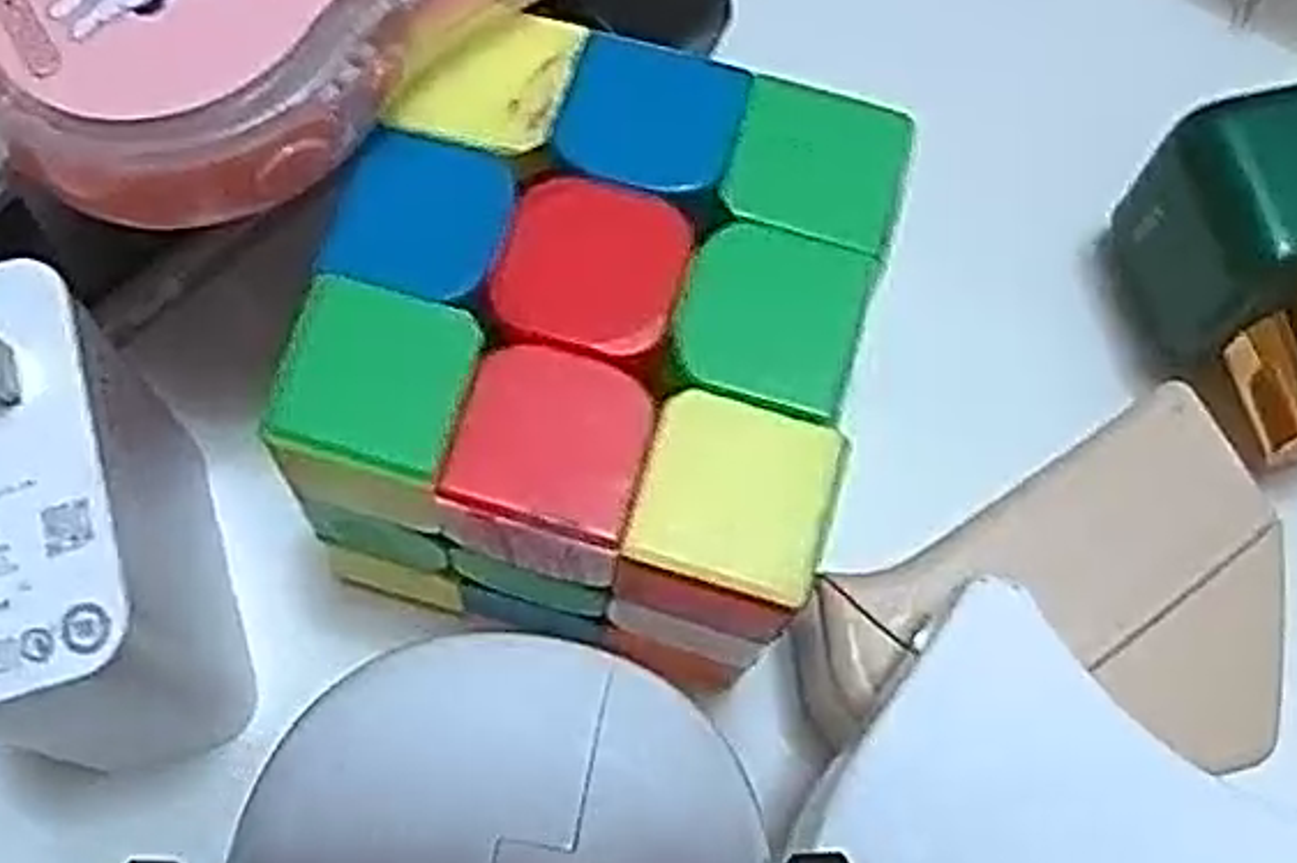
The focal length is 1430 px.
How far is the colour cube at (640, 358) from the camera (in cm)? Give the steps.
Physical size ≈ 5.1 cm
Edge pixels: (315, 272), (841, 411)
Size in pixels = sqrt((841 - 315)^2 + (411 - 272)^2) = 544 px
Depth = focal length * physical size / size in pixels = 1430 * 5.1 / 544 = 13.4 cm
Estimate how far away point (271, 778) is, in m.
0.110
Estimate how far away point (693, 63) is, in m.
0.139
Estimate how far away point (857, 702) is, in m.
0.152
